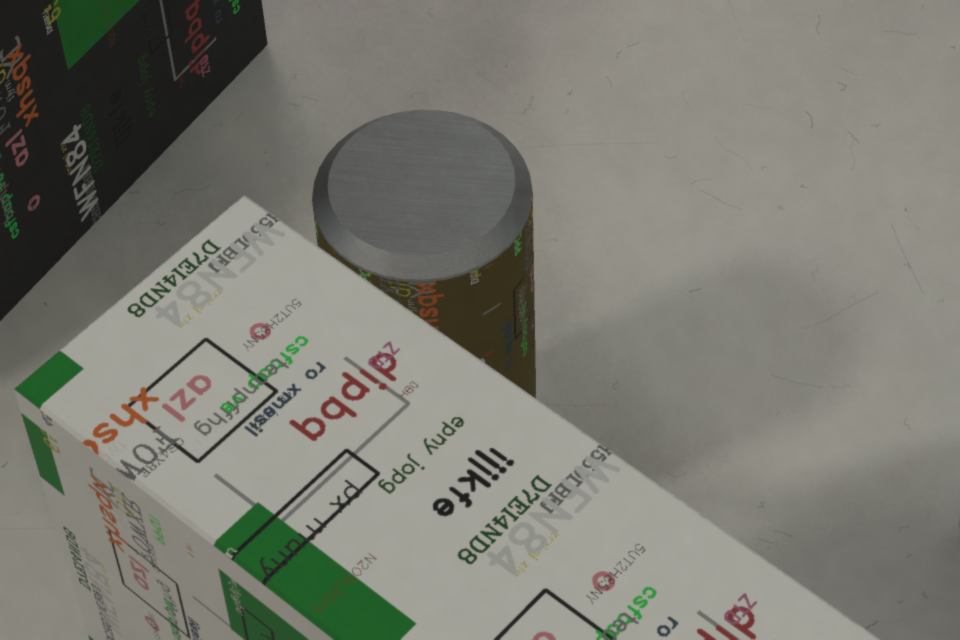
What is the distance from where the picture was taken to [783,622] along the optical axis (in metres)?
0.440

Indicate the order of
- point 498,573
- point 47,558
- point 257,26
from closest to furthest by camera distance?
point 498,573 < point 47,558 < point 257,26

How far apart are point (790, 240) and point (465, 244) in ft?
0.638

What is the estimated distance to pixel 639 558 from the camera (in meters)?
0.449

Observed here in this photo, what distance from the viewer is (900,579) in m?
0.696

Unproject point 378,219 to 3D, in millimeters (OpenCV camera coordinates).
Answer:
(-24, -24, 604)

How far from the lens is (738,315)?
2.464 ft

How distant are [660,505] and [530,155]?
346mm

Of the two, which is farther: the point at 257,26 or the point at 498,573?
the point at 257,26

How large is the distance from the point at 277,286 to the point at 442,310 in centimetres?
12.5

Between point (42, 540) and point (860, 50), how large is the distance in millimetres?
302

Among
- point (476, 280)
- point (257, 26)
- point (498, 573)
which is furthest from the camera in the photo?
point (257, 26)

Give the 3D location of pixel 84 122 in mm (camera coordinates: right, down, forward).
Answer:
(-116, -58, 746)

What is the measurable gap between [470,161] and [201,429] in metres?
0.165

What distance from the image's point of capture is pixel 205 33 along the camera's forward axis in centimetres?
78.3

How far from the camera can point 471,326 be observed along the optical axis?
0.617 m

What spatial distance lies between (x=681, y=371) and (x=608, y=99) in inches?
4.22

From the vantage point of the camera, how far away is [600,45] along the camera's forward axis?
2.680 feet

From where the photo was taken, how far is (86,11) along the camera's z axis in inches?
28.38

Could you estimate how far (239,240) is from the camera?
0.494 metres

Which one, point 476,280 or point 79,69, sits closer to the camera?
point 476,280

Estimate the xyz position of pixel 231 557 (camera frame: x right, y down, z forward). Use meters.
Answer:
(-0.044, 0.042, 0.452)
